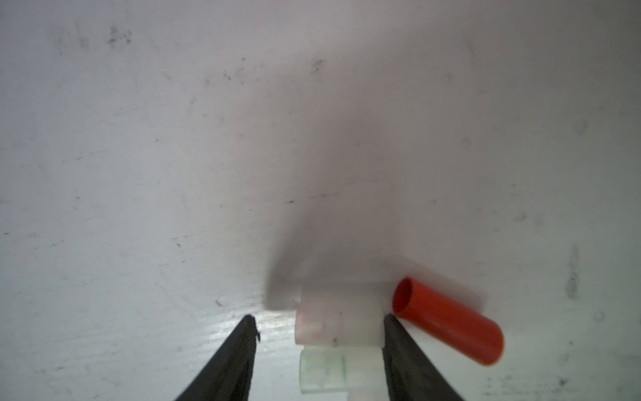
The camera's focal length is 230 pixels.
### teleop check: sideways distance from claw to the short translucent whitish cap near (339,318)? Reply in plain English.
Roughly 10 mm right for the short translucent whitish cap near (339,318).

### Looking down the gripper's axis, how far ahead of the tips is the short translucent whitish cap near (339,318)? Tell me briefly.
Still 7 mm.

